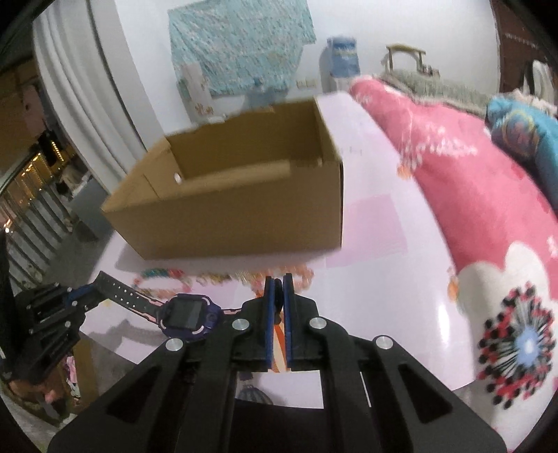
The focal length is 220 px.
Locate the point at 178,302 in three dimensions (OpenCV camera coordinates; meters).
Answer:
(-0.084, 0.062, 0.164)

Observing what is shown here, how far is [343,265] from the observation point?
0.734 feet

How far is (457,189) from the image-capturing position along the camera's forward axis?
0.208m

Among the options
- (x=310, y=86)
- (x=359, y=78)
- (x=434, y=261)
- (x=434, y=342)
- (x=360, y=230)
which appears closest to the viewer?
(x=434, y=342)

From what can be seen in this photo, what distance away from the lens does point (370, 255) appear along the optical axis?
218 millimetres

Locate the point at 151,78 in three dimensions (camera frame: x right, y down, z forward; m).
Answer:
(-1.058, -1.288, 1.231)

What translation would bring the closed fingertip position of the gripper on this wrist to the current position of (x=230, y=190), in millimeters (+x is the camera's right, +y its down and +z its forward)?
(-42, -72, 53)

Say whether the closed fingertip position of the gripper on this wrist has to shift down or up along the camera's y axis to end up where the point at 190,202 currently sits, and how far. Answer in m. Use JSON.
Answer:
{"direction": "up", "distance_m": 0.064}

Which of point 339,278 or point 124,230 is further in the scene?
point 124,230

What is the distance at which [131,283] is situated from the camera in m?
0.278

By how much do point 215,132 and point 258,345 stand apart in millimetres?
379

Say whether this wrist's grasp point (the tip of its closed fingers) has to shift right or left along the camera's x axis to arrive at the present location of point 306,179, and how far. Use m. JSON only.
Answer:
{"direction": "right", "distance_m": 0.023}

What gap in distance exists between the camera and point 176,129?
1.659 metres

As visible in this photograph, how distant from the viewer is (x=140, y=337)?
0.215 metres

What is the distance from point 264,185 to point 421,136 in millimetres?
340

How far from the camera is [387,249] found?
0.213m

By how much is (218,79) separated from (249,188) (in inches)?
82.50

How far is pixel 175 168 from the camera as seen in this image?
0.402 meters

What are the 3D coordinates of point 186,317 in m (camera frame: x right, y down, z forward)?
(-0.071, 0.068, 0.149)

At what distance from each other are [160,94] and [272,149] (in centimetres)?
175.6

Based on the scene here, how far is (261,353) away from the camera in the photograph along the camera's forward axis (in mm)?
62

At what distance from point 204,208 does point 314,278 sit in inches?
5.26

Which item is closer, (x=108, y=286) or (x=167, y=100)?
(x=108, y=286)

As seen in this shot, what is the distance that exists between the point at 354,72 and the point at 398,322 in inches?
76.55

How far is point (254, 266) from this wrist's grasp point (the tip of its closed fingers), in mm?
127

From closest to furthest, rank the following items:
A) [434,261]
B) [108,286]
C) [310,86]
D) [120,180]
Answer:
1. [108,286]
2. [434,261]
3. [120,180]
4. [310,86]

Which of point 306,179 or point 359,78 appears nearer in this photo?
point 306,179
